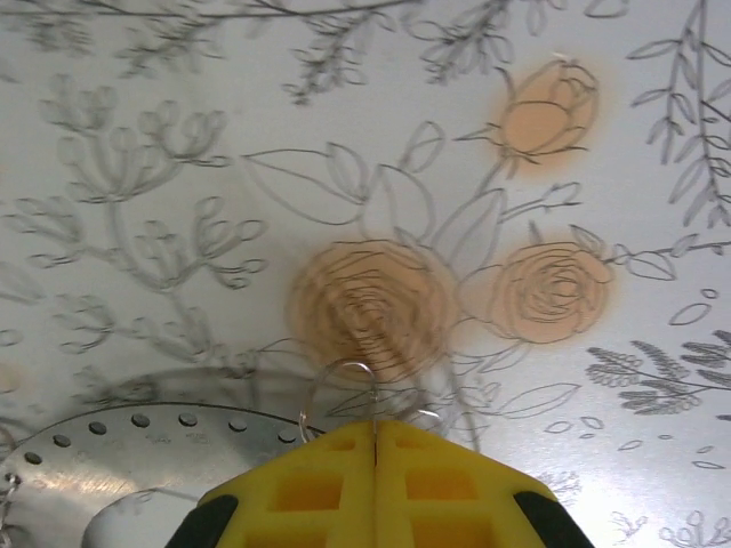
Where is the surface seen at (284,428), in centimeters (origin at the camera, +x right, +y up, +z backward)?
(-2.2, -4.1, -11.7)

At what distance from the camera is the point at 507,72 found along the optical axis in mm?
84

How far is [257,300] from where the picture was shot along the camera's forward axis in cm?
10.3

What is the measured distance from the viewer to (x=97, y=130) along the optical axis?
8.8 cm

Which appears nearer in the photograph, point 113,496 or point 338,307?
point 338,307

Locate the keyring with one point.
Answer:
(103, 467)

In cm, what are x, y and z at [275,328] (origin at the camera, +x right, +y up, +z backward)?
(-2.2, -1.3, -10.6)

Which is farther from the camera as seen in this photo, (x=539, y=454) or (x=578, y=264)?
(x=539, y=454)

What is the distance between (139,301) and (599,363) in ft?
0.366

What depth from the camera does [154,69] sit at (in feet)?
0.275

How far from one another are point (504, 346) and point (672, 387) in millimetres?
46

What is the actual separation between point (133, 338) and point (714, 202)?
0.135m

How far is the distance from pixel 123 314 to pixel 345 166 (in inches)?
2.50

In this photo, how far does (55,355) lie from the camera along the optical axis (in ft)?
0.360

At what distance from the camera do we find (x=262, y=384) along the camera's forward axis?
0.369 ft

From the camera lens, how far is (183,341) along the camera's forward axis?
0.353 ft

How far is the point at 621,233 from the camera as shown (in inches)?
3.78

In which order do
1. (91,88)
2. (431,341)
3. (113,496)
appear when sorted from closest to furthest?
(91,88) → (431,341) → (113,496)
